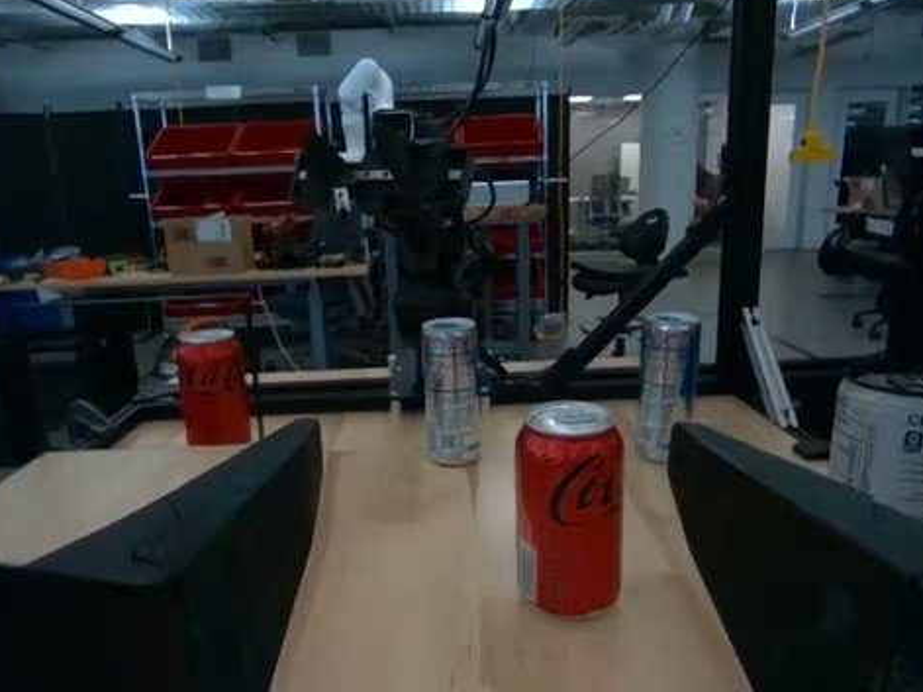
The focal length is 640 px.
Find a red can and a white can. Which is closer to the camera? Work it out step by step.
Red can: at (571, 447), depth ≈ 35.8 cm
White can: at (902, 414), depth ≈ 30.9 cm
Compare the depths: 30.9 < 35.8
Answer: white can
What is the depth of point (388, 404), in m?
0.777
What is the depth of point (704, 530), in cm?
9.7
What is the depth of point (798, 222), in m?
4.534
